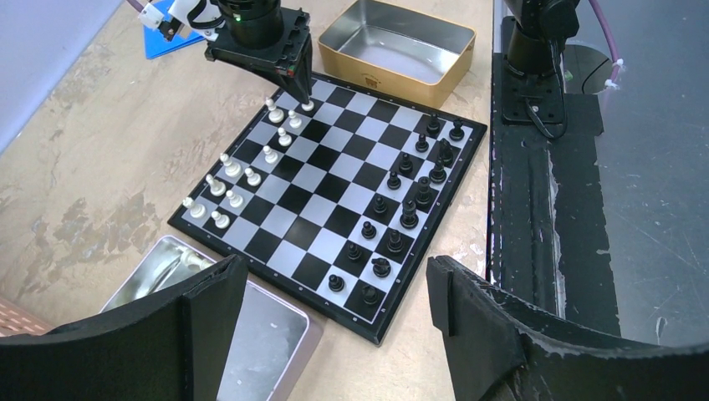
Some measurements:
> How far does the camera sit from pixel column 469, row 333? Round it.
10 centimeters.
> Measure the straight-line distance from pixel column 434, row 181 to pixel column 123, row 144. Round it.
44 centimeters.
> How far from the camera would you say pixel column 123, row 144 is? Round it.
51 centimeters.
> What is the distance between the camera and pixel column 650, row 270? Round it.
33 centimeters.
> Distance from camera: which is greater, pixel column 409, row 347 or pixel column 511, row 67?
Pixel column 511, row 67.
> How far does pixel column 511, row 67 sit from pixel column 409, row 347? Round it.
37 centimeters.
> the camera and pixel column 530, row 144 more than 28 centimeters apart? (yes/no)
Yes.
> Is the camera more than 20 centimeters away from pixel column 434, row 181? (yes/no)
Yes.
